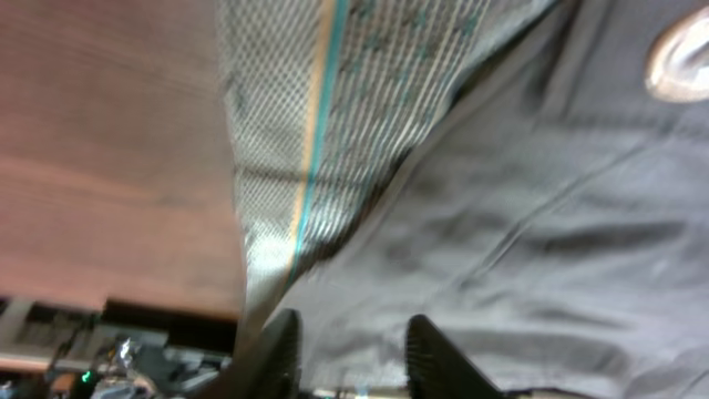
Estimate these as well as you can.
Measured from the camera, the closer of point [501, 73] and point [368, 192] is point [501, 73].
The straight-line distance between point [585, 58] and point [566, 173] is 3.9 cm.
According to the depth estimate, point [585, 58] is 7.1 cm from the camera.
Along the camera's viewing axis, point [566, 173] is 10.1 cm out.
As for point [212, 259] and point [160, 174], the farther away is point [212, 259].
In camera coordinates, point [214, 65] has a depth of 7.9 cm.
